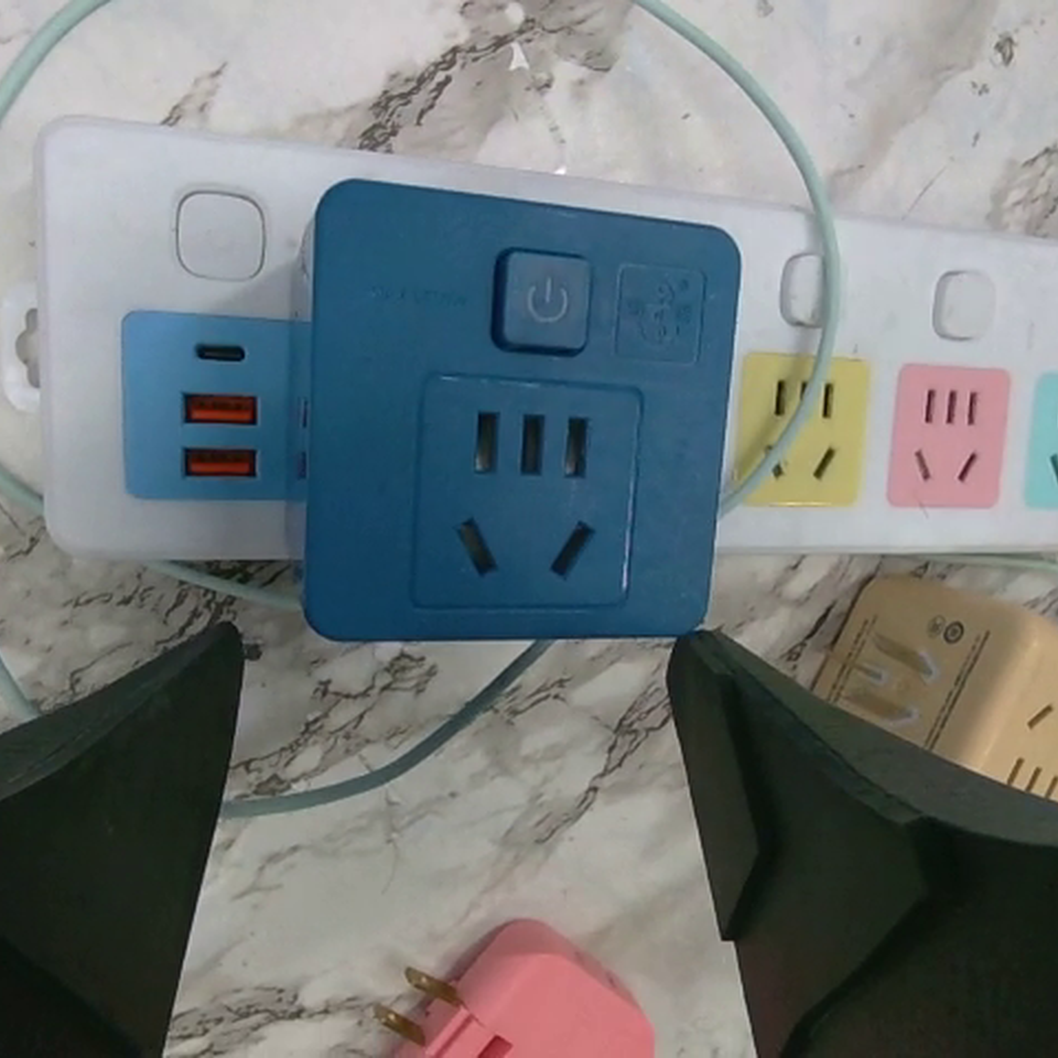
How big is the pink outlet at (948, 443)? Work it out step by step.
Actual size ≈ 3.3 cm
Endpoints: (943, 507), (955, 369)
Size in the image = √((955 − 943)² + (507 − 369)²) = 139 px
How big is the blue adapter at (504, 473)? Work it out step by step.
Actual size ≈ 5.7 cm
Endpoints: (490, 637), (529, 203)
Size in the image = √((529 − 490)² + (637 − 203)²) = 436 px
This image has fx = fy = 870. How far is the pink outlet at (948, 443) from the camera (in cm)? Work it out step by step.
Depth = focal length × actual size ÷ size in the image = 870 × 3.3 ÷ 139 = 20.7 cm
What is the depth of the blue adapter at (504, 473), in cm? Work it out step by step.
Depth = focal length × actual size ÷ size in the image = 870 × 5.7 ÷ 436 = 11.4 cm
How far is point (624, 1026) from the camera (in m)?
0.225
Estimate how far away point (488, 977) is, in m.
0.215
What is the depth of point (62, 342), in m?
0.151
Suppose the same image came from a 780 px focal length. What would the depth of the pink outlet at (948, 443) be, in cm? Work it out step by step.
Depth = focal length × actual size ÷ size in the image = 780 × 3.3 ÷ 139 = 18.5 cm
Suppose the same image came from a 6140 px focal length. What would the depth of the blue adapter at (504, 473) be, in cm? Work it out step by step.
Depth = focal length × actual size ÷ size in the image = 6140 × 5.7 ÷ 436 = 80.3 cm
